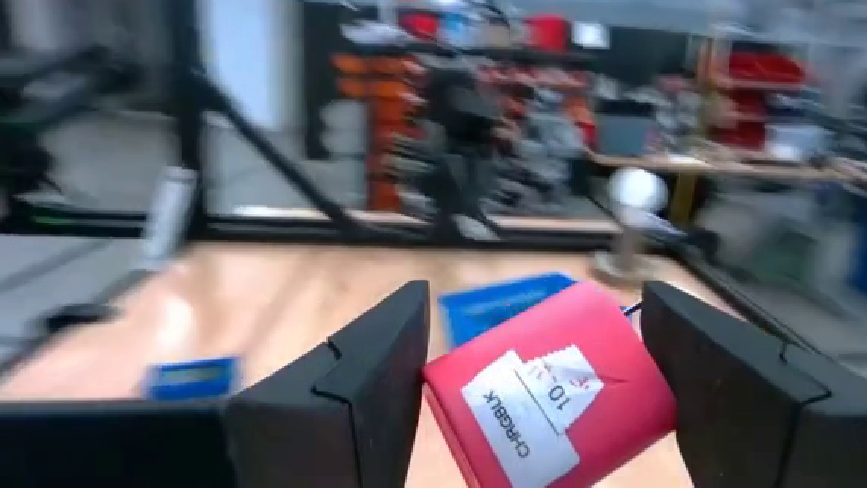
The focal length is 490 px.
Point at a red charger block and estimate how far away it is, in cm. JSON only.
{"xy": [551, 399], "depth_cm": 8.1}
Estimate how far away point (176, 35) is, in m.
0.627
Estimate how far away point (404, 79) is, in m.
2.308
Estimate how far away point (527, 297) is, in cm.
51.2
